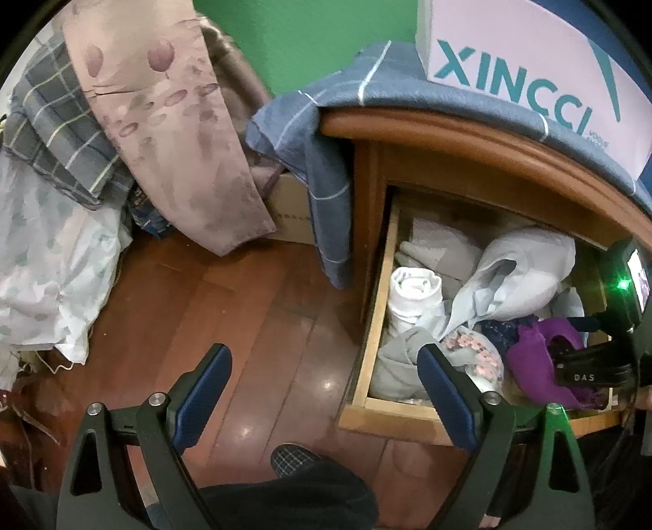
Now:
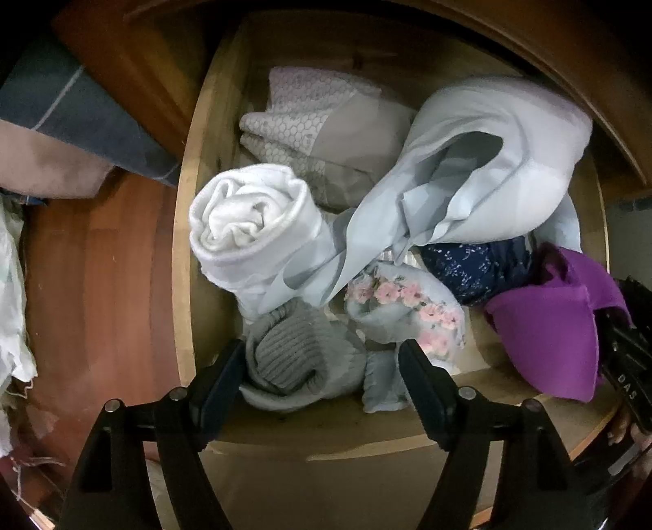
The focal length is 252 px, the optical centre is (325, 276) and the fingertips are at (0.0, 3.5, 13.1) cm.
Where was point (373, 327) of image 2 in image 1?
[455, 359]
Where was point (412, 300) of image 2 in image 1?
[476, 346]
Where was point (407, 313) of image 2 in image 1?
[473, 354]
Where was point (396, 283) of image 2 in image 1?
[469, 336]
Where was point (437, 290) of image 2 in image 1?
[489, 344]
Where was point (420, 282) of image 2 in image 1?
[481, 338]
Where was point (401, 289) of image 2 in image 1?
[471, 339]
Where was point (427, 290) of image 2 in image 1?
[484, 342]
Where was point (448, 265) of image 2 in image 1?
[496, 335]
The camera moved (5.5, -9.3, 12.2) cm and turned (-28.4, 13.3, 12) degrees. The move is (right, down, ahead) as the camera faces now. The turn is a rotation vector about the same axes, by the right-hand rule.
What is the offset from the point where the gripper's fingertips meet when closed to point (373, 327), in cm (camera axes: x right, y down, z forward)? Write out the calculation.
Same point in image 1: (455, 359)
Lens distortion: too large to triangulate
Estimated depth ≈ 14.3 cm
Right of the camera = (x − centre x) × depth / focal length = (373 − 325) × 14.3 / 252 = 2.7 cm
Down from the camera = (y − centre y) × depth / focal length = (327 − 276) × 14.3 / 252 = 2.9 cm
From the fingertips = (right, down, depth) − fingertips = (2.7, 2.9, 14.3) − (0.0, 3.5, 13.1) = (2.7, -0.6, 1.2) cm
Would the fingertips close on that exact spot? maybe
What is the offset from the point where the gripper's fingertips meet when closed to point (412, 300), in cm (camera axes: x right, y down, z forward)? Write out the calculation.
Same point in image 1: (476, 346)
Lens distortion: too large to triangulate
Estimated depth ≈ 13.8 cm
Right of the camera ≈ 5.0 cm
Down from the camera ≈ 1.4 cm
From the fingertips = (right, down, depth) − fingertips = (5.0, 1.4, 13.8) − (0.0, 3.5, 13.1) = (5.0, -2.1, 0.7) cm
Would the fingertips close on that exact spot? no
